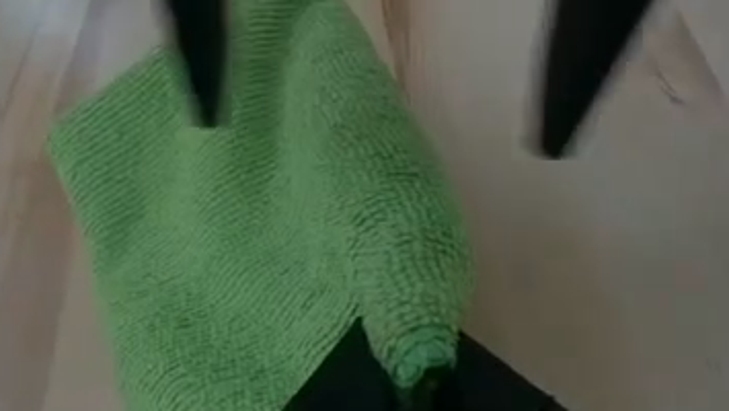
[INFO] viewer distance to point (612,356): 15 cm
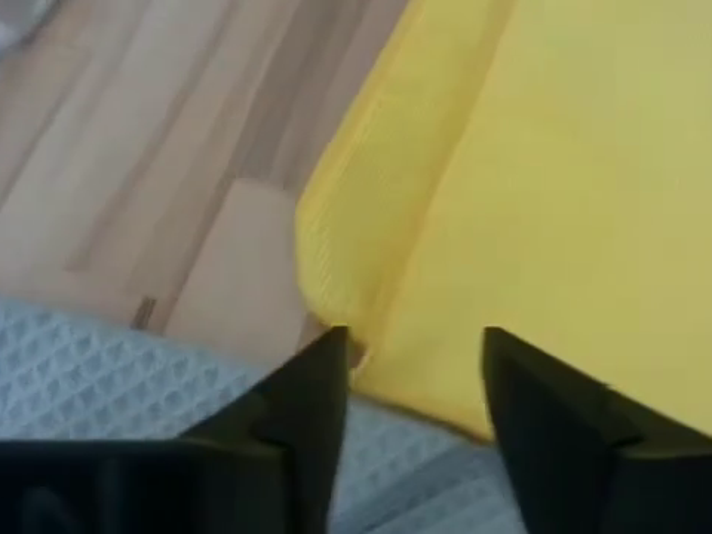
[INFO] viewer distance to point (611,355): 16 cm
